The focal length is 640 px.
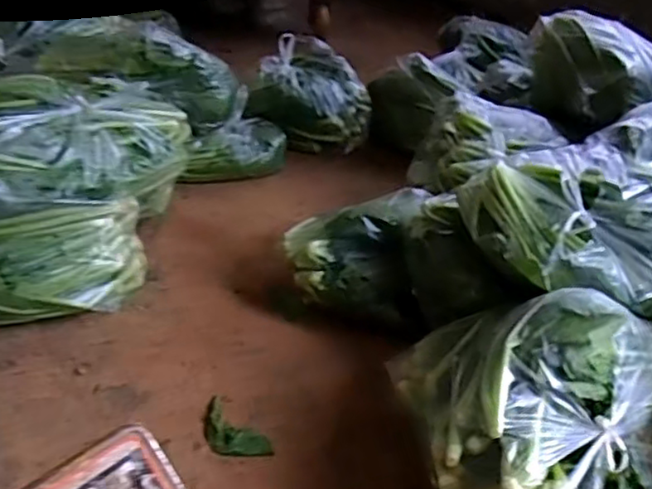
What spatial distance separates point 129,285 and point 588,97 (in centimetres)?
109.9

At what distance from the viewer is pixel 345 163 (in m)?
1.762

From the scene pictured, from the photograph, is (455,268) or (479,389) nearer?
(479,389)

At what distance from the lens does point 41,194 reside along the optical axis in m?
1.161

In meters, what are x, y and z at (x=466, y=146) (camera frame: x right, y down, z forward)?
(0.303, -0.213, 1.371)

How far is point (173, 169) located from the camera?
1341 mm

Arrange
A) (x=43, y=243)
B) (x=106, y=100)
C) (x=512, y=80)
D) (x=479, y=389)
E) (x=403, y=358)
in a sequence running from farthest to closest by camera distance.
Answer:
(x=512, y=80) → (x=106, y=100) → (x=43, y=243) → (x=403, y=358) → (x=479, y=389)

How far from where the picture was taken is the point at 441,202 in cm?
114.9

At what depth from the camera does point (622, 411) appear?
79.7 centimetres

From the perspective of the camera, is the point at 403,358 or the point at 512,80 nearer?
the point at 403,358

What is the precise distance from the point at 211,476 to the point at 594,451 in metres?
0.520

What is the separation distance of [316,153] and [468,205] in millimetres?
844

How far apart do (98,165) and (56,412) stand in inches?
18.02

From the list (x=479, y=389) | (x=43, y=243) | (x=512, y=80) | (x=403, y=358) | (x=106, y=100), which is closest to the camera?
(x=479, y=389)

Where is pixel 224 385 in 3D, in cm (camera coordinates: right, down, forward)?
(-16.7, 23.3, 107.0)

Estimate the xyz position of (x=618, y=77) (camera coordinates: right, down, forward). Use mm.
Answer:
(667, -381, 1423)

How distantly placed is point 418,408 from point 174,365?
1.362ft

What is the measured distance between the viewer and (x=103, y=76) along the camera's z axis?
1.419 metres

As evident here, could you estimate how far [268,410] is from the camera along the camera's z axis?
1042 mm

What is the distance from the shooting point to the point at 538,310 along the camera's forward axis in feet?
2.711

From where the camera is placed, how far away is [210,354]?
110.4cm

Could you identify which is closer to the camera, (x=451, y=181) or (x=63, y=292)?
(x=63, y=292)

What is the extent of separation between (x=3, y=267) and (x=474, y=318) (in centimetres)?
78.9
